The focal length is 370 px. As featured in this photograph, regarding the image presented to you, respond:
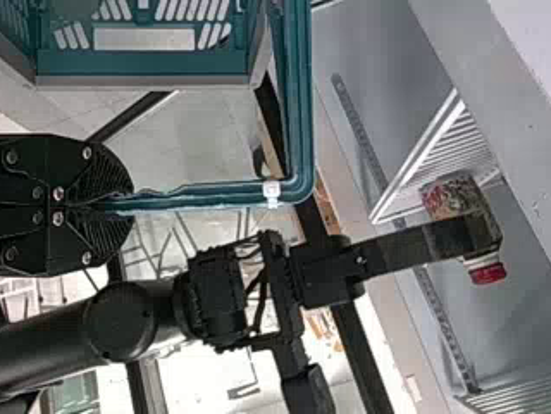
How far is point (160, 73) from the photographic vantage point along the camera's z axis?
0.347 m

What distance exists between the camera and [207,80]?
36.2cm

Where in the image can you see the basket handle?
(212, 195)

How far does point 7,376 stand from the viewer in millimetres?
345

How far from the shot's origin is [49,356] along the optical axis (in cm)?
34.2
